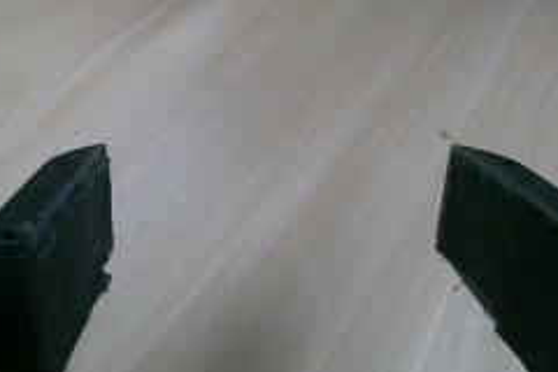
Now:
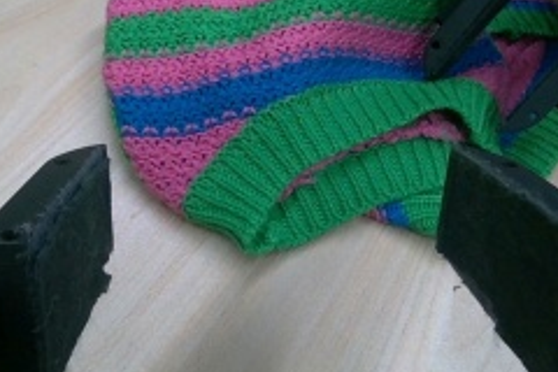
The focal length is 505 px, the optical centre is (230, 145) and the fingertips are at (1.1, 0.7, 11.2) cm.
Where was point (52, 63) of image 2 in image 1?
[59, 62]
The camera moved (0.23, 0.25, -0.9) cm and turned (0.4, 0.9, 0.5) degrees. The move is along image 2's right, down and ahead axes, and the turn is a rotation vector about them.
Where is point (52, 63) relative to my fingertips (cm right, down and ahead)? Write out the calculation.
Match in image 1: (59, 62)
Lens distortion: small
With the camera's turn undone = (59, 62) rotated by (-0.4, -0.9, -0.5) degrees = (50, 67)
Shift in y = 67 - 63 = 4 px, too small to triangulate
Estimated depth ≈ 18.9 cm
Right of the camera = (x - centre x) × depth / focal length = (52 - 230) × 18.9 / 505 = -6.7 cm
Down from the camera = (y - centre y) × depth / focal length = (63 - 145) × 18.9 / 505 = -3.1 cm
From the fingertips = (right, down, depth) - fingertips = (-6.7, -3.1, 18.9) - (1.1, 0.7, 11.2) = (-7.8, -3.8, 7.7) cm
Would closing now pinch that exact spot? no
